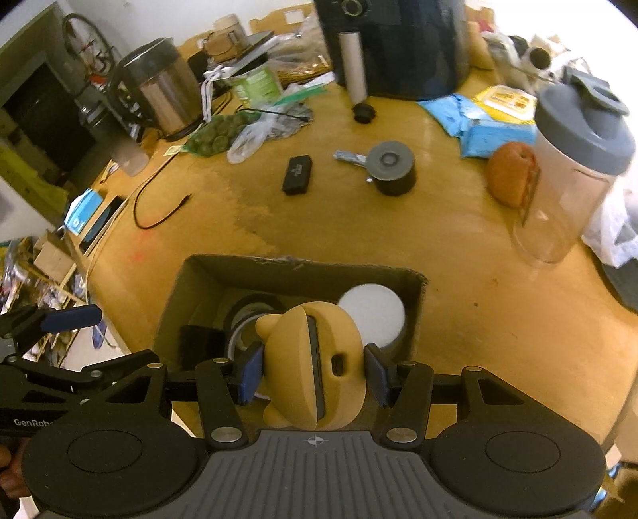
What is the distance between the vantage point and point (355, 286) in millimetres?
252

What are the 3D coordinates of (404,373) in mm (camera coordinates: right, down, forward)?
(31, 33, 96)

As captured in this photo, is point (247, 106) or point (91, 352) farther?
point (91, 352)

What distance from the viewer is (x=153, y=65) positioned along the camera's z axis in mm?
465

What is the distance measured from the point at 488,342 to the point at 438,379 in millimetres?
189

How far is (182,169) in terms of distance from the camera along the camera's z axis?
53.4cm

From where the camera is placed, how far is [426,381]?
82 mm

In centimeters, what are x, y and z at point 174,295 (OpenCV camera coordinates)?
(-14.0, 1.8, 27.4)

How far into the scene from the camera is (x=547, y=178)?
17.2cm

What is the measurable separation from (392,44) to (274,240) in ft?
1.196

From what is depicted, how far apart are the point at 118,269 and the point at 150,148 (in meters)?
0.416

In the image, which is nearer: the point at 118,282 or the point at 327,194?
the point at 327,194

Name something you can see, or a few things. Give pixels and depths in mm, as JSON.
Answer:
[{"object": "tan bear-shaped case", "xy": [314, 367], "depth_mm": 118}, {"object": "open cardboard box", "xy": [223, 267], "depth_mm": 294}]

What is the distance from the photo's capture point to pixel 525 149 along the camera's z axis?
0.815 feet

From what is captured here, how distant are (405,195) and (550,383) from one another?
266 millimetres

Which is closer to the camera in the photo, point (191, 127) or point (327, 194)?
point (327, 194)

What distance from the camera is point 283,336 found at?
125mm

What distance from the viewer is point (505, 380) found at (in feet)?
0.708
